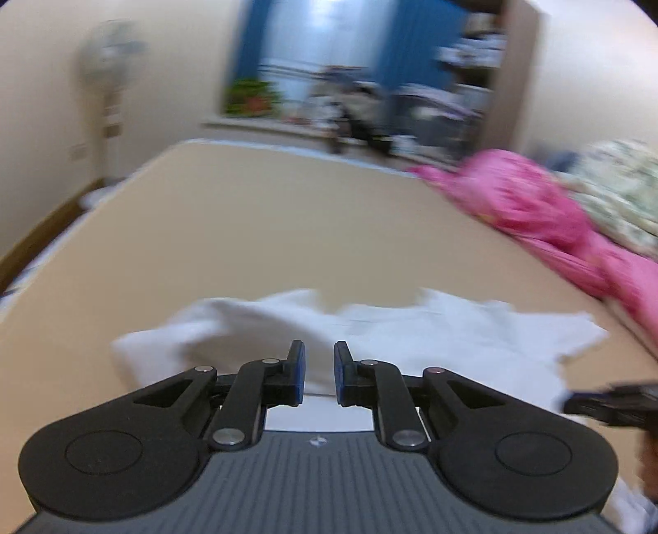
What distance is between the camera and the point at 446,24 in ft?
6.321

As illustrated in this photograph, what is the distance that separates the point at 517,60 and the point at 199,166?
8.008 feet

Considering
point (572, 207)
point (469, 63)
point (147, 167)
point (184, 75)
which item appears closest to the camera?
point (147, 167)

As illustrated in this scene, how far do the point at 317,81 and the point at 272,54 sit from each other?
463 millimetres

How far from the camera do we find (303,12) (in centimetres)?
191.1

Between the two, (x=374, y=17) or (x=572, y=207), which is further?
(x=374, y=17)

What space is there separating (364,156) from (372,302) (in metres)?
1.747

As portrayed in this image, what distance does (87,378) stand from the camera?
229 mm

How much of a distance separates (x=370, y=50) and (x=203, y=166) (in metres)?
2.255

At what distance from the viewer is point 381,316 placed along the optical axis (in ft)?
1.376

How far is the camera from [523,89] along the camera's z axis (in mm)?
1728

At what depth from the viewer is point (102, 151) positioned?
1.506 metres

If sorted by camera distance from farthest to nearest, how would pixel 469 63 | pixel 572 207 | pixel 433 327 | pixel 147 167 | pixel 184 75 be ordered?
pixel 469 63 → pixel 184 75 → pixel 572 207 → pixel 147 167 → pixel 433 327

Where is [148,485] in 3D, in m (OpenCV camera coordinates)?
(-0.035, 0.042, 0.043)

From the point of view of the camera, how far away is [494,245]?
2.888 ft

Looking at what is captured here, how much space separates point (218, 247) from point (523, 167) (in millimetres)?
1363

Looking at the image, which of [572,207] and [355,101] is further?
[355,101]

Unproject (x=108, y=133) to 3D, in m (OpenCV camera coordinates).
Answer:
(-1.301, -0.869, 1.387)

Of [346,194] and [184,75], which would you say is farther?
[184,75]

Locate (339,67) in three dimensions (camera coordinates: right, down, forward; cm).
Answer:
(13.0, -153.5, 188.2)

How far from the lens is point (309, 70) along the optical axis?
2.205m

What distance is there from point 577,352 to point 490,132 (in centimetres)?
211.2

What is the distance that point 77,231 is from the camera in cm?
42.9
